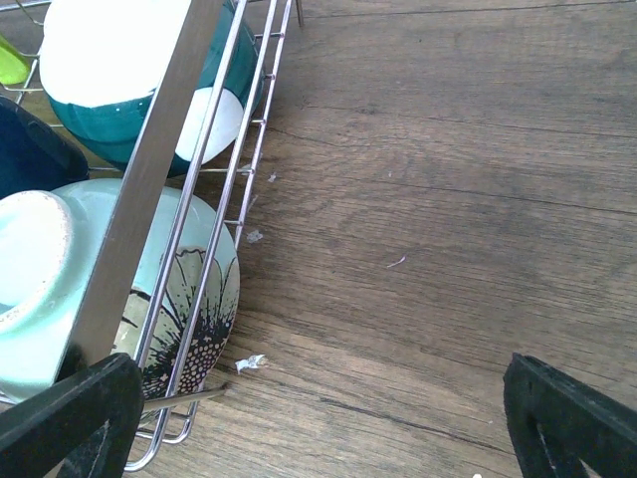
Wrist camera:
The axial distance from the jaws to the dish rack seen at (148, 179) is 3.1 centimetres.
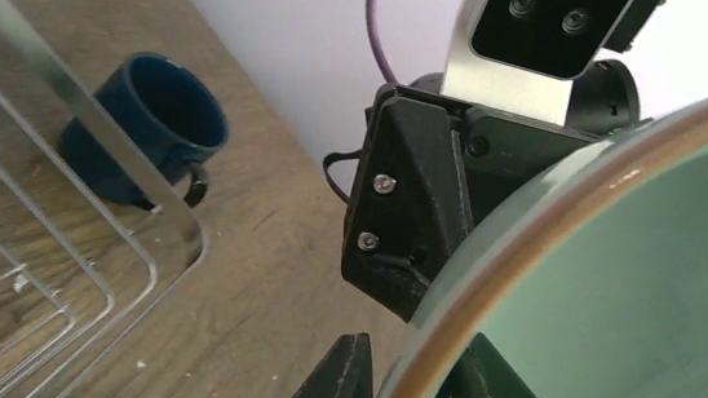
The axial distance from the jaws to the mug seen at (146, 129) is 25.0 centimetres.
